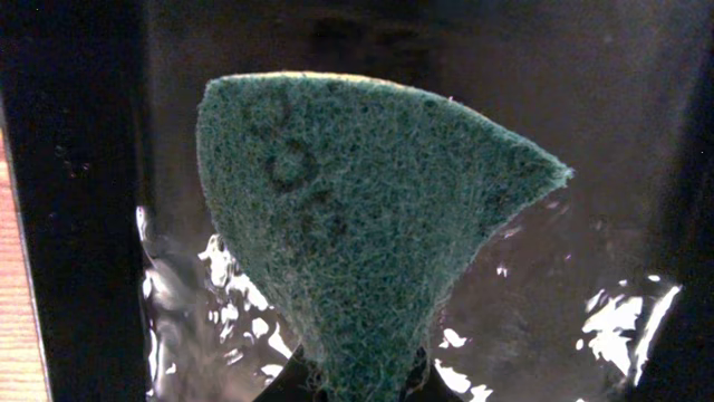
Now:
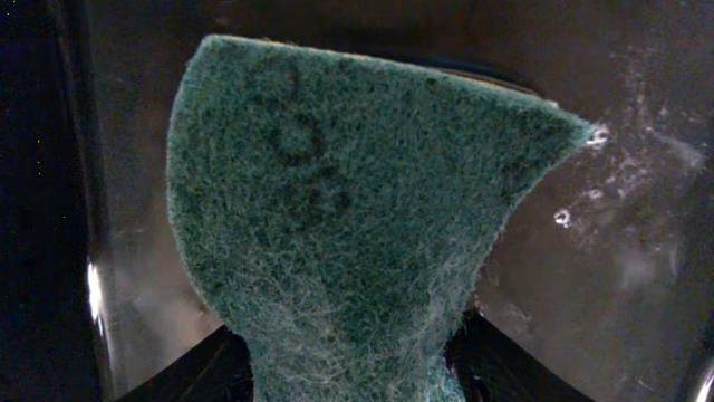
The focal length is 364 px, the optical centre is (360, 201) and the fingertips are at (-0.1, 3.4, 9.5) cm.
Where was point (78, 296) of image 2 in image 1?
[136, 309]
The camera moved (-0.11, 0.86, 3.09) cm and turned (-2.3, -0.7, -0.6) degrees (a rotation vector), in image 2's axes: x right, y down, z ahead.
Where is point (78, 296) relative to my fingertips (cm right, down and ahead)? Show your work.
Match in image 1: (136, 309)
Lens distortion: small
With the camera's turn undone = (136, 309) rotated by (2.3, 0.7, 0.6) degrees = (143, 290)
Shift in x = 143 - 78 = 65 px
Pixels from centre = 143 - 360 = -217 px
Depth = (focal length * move right - pixels from centre * move ahead) / shift = (364 * (-0.11) - (-217) * 3.09) / 65 = (-40.04 - (-670.53)) / 65 = 630.49 / 65 = 9.7 cm
Right of the camera = (x - centre x) * depth / focal length = (78 - 360) * 9.7 / 364 = -7.5 cm
Down from the camera = (y - centre y) * depth / focal length = (296 - 201) * 9.7 / 364 = 2.5 cm
From the fingertips = (right, down, depth) - fingertips = (-7.5, 2.5, 9.7) - (-0.1, 3.4, 9.5) = (-7.4, -0.9, 0.2) cm
Would the fingertips close on that exact spot? no
